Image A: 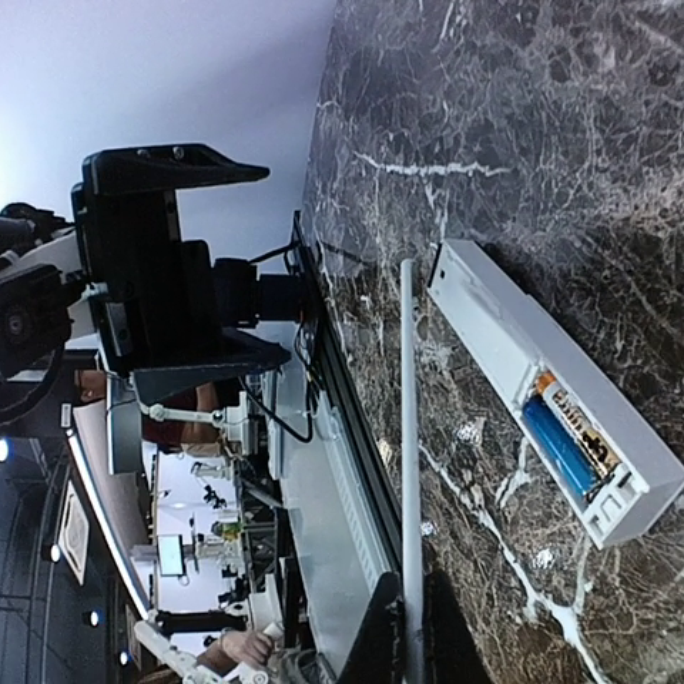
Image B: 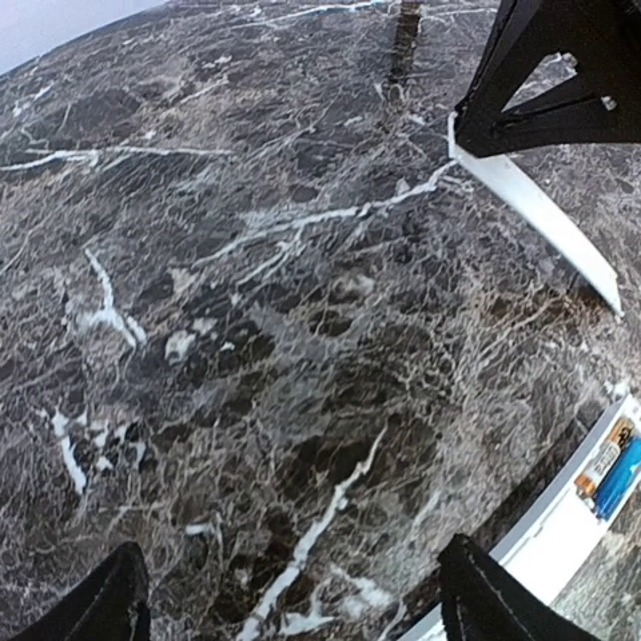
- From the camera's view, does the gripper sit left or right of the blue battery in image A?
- left
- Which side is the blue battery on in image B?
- right
